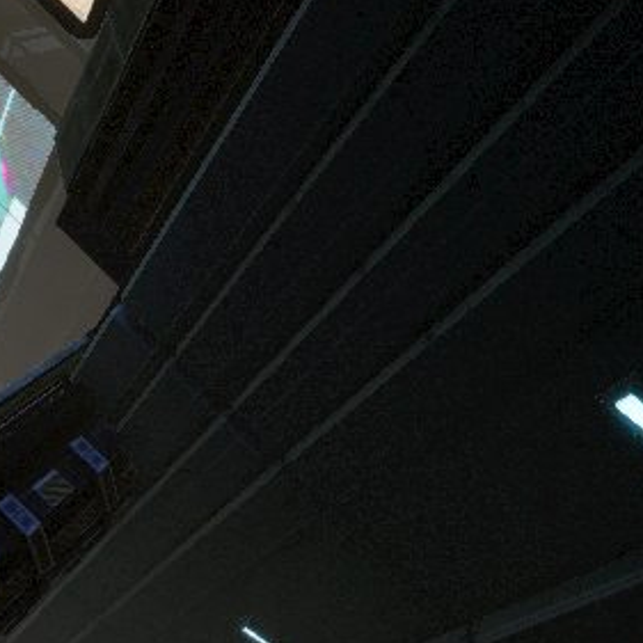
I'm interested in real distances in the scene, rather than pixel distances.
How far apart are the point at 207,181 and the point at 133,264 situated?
6.41 ft

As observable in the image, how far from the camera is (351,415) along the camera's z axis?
26.5ft

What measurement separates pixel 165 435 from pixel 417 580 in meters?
3.70

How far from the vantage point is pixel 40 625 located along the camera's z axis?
13.3 m

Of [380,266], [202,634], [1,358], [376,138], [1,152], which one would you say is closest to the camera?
[376,138]

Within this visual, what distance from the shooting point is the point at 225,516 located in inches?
380

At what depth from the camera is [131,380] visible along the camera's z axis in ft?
30.4

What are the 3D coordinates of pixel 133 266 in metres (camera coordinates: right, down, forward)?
(-2.35, -0.66, 9.02)

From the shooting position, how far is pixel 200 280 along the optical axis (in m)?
8.15

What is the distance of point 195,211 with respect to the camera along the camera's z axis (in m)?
7.81

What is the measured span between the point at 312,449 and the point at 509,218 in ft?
11.4

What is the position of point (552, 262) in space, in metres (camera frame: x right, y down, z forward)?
(1.90, -0.45, 6.59)

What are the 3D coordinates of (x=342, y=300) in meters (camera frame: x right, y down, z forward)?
(0.17, -0.17, 7.54)

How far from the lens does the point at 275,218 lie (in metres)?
7.71

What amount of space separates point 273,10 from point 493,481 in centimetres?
516

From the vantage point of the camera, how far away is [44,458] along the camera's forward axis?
9.00 meters

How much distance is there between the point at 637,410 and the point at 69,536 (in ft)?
21.4

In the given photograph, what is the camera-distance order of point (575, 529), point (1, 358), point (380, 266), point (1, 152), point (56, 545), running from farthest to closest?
point (1, 358) > point (1, 152) > point (56, 545) > point (575, 529) > point (380, 266)

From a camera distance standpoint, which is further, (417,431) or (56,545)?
(56,545)

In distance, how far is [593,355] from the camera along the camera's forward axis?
7.00 meters

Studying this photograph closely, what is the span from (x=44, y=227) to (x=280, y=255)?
60.0ft

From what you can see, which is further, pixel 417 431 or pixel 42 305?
pixel 42 305
